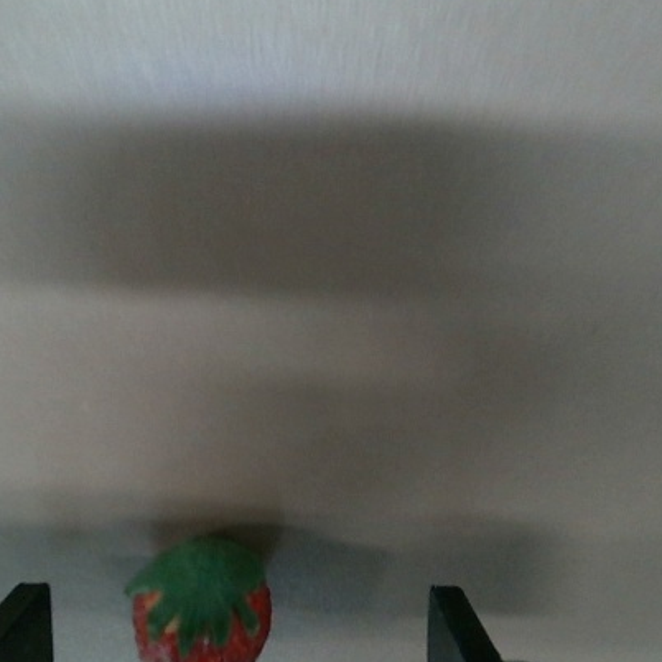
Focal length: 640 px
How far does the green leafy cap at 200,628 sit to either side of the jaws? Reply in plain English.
Relative to the jaws, the side-to-side position of the green leafy cap at 200,628 is 0.3 inches left.
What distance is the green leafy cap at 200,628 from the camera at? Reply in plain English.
From where the picture was taken, the green leafy cap at 200,628 is about 5.4 inches away.
